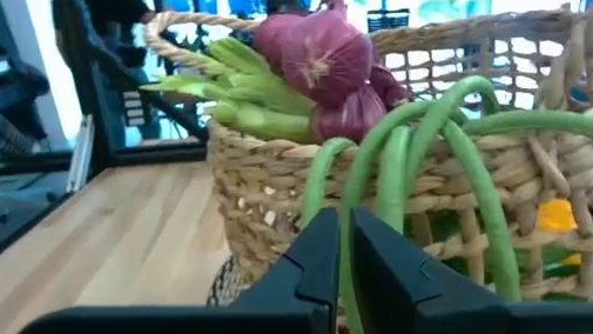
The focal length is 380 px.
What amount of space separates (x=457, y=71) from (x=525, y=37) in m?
0.066

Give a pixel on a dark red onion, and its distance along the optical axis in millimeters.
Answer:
(317,53), 208 millimeters

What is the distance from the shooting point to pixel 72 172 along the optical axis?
26.62 inches

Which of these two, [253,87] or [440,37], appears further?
[440,37]

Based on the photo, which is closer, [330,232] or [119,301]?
[330,232]

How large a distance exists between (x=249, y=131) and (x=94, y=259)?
324mm

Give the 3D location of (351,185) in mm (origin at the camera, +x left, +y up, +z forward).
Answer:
(-22, -7, 151)

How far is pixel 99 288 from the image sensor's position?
39.9 cm

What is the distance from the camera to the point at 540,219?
166 millimetres

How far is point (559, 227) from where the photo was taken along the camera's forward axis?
0.545 ft

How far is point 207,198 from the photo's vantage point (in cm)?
59.6

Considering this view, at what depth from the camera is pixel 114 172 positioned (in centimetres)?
74.1

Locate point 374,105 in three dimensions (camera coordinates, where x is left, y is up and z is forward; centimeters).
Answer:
(-4.6, 3.7, 22.8)

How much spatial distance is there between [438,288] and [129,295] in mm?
387

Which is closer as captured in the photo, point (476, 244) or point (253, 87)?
point (476, 244)

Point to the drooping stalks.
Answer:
(393, 178)

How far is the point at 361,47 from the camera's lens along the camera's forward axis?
8.24 inches

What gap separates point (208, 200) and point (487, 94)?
0.475m

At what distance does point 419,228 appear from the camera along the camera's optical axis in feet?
0.554
